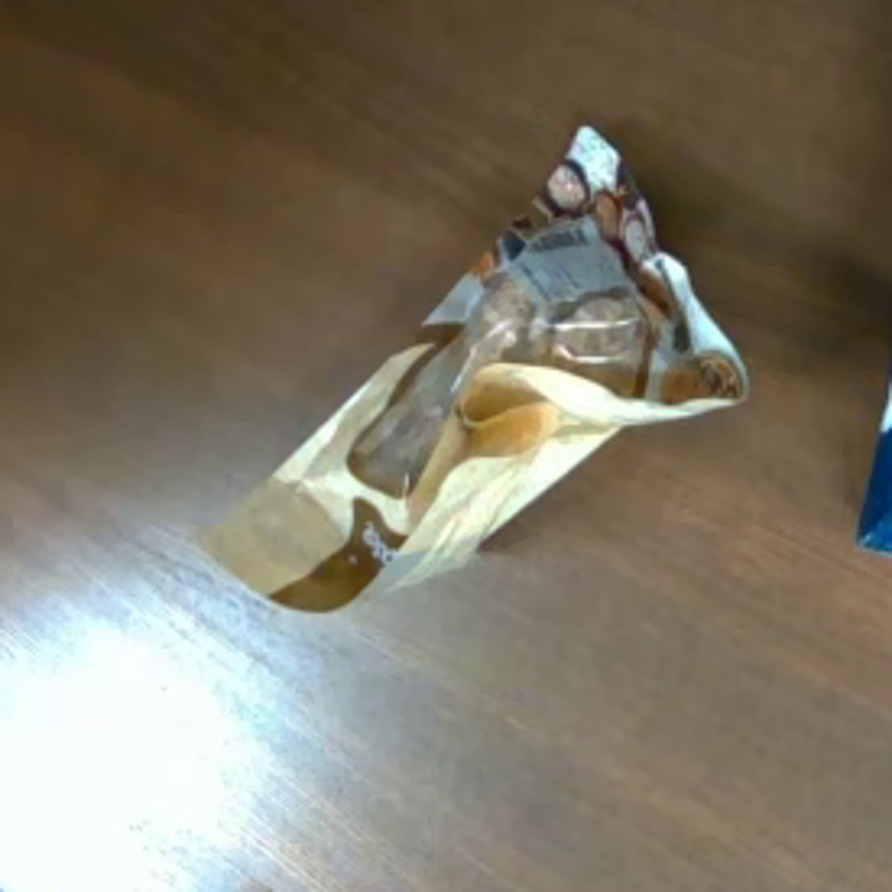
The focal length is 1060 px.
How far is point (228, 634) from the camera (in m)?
0.46
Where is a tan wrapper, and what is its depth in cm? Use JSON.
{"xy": [572, 351], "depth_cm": 36.2}
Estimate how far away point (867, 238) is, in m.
0.38
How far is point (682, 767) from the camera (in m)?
0.39
